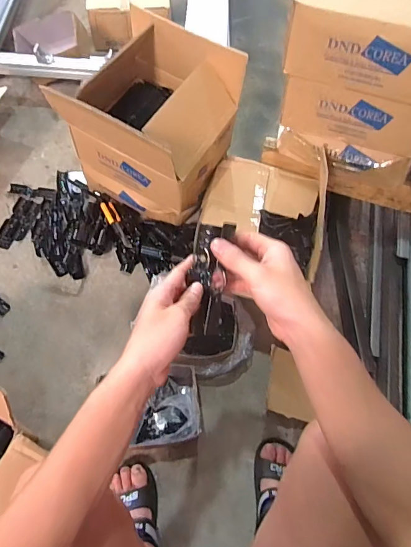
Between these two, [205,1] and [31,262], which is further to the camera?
[205,1]

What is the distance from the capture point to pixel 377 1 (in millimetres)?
714

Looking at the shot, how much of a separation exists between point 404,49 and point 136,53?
1.970 ft

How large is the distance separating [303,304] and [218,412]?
578 millimetres

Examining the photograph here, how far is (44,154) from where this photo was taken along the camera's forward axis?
118.9 centimetres

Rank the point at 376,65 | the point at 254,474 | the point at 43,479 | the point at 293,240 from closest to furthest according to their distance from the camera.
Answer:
1. the point at 43,479
2. the point at 376,65
3. the point at 254,474
4. the point at 293,240

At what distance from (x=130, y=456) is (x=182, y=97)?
30.31 inches

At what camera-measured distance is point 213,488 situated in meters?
0.830

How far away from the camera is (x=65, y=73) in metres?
1.190

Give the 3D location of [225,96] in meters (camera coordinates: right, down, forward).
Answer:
(0.045, -0.409, 0.921)

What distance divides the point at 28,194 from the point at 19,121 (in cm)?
28.2

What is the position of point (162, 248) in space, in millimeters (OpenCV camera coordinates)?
(-112, -66, 1052)

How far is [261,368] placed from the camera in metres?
0.934

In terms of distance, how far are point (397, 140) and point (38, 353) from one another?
36.81 inches

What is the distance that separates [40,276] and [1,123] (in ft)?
2.011

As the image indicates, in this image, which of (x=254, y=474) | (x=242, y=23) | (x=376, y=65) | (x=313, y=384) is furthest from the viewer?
(x=242, y=23)

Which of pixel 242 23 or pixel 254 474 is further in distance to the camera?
pixel 242 23

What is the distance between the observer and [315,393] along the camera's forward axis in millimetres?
414

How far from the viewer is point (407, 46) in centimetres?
68.3

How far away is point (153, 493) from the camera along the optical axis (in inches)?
31.70

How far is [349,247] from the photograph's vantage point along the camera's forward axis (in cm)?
112.1

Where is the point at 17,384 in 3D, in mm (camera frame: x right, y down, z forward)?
(-419, 248, 890)

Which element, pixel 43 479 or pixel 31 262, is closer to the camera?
pixel 43 479
